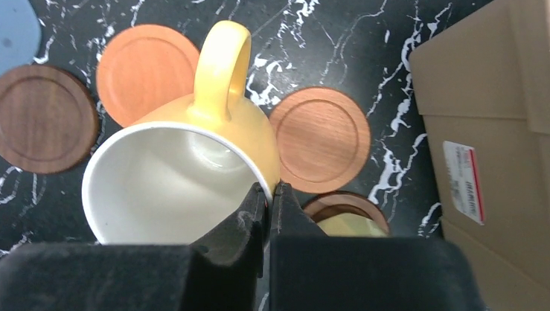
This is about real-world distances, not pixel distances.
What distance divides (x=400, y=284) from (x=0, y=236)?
0.36 meters

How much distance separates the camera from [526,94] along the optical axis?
11.6 centimetres

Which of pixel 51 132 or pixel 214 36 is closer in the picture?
pixel 214 36

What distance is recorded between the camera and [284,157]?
10.67 inches

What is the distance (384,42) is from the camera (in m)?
0.27

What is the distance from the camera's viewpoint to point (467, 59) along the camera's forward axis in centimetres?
17.2

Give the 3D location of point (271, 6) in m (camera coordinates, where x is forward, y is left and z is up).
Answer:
(0.262, 0.003, 0.122)

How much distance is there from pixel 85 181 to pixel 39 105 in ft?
0.62

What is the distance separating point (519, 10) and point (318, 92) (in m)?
0.16

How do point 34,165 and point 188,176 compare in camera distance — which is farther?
point 34,165

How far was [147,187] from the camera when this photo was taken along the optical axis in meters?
0.17

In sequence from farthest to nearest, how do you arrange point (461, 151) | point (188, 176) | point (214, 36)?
point (461, 151), point (188, 176), point (214, 36)

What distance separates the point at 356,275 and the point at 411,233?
0.935 feet

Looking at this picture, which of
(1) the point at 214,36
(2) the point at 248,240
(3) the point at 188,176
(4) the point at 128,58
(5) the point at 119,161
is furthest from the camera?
(4) the point at 128,58

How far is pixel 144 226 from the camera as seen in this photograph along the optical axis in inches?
6.30

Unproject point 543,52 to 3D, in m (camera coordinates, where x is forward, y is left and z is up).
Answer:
(0.103, -0.091, 0.035)

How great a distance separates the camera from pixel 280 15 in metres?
0.26

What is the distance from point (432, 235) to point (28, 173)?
14.04 inches

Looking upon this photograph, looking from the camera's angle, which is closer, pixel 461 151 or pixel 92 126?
pixel 461 151

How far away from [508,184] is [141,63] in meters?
0.27

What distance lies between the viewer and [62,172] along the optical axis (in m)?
0.28

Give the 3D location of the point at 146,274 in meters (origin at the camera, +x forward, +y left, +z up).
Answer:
(0.032, 0.013, -0.012)

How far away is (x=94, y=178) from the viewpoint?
132mm
